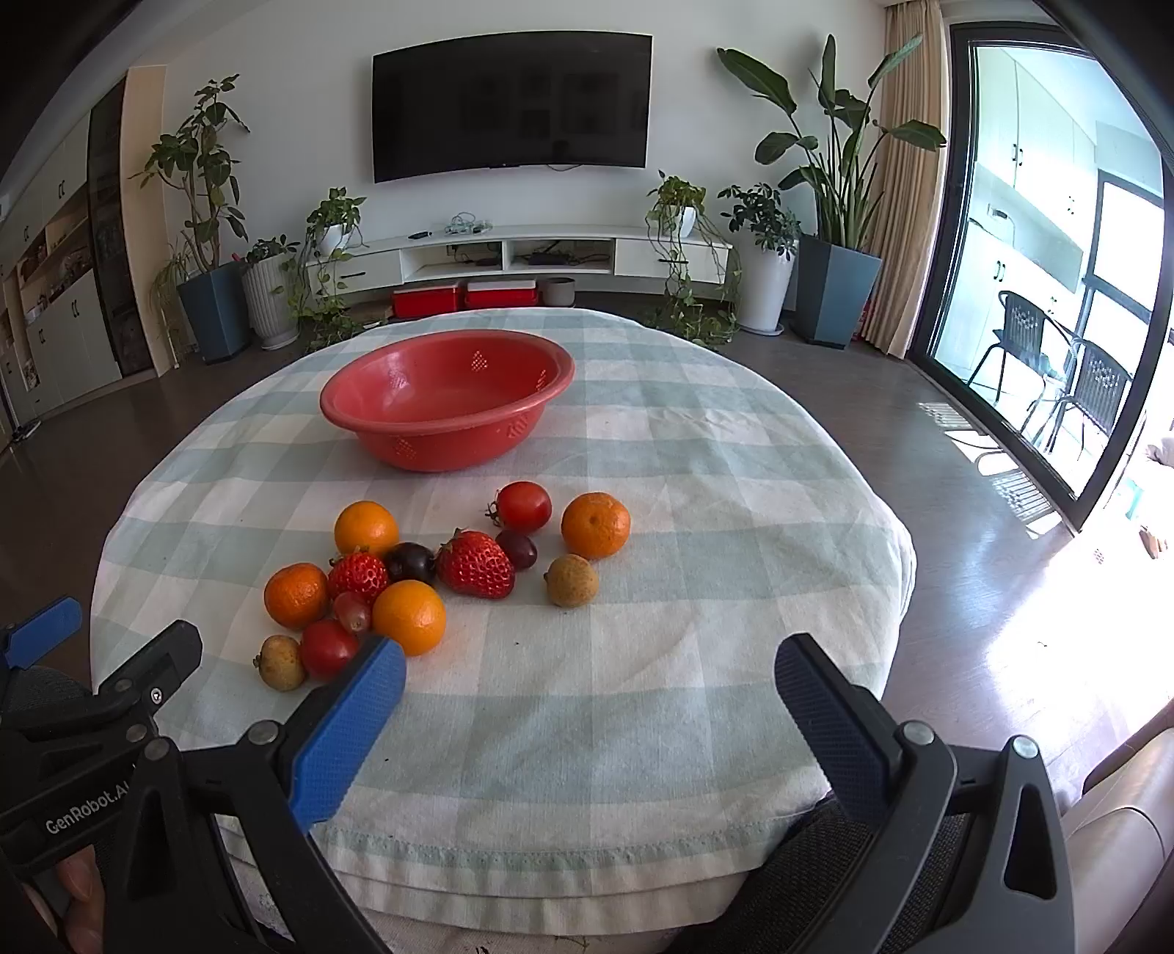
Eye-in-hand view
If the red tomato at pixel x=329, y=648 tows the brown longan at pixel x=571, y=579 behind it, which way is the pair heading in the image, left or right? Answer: Left.
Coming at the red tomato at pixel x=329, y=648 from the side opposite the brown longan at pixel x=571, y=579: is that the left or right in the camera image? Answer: Left.
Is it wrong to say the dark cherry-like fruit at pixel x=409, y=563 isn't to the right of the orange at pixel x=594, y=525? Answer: No.
